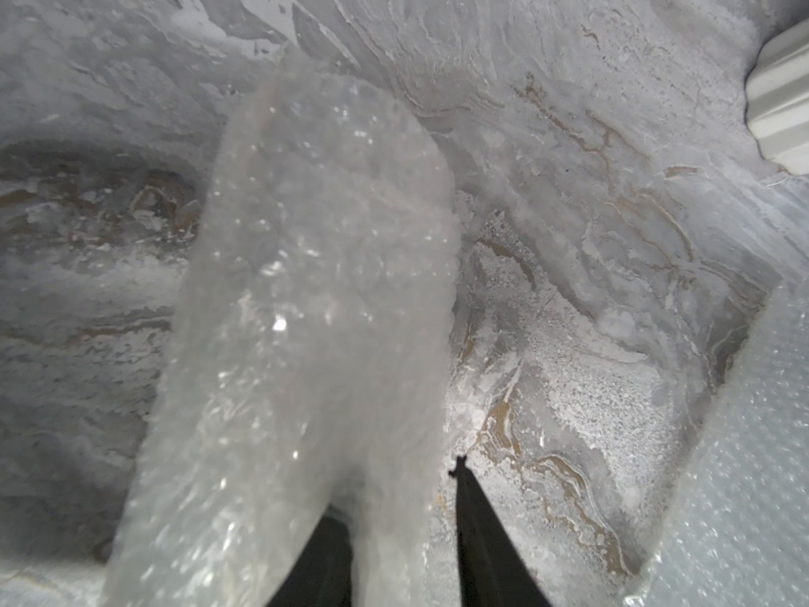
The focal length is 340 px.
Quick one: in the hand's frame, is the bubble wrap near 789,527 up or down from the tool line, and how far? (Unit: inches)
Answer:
down 5.1 in
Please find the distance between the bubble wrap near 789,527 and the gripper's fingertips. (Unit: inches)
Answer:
11.0 in
